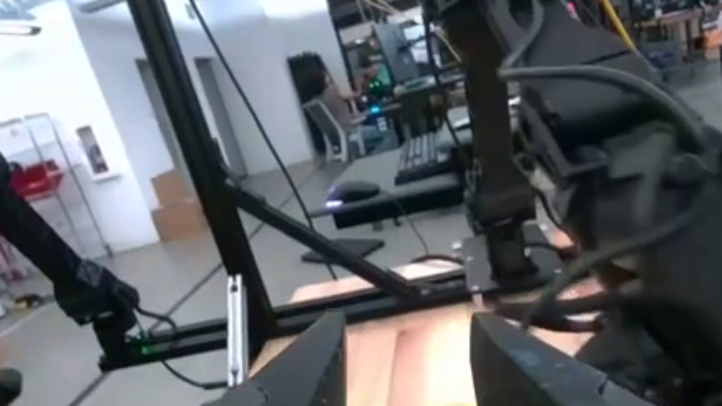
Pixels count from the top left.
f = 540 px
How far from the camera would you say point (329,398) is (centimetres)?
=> 8.0 cm.
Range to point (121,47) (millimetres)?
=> 5423 mm.
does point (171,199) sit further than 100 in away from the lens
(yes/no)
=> Yes.
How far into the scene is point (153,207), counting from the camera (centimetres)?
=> 528.1 cm.
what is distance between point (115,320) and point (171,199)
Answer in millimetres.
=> 4750 mm.
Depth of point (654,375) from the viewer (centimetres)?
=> 28.7 cm.
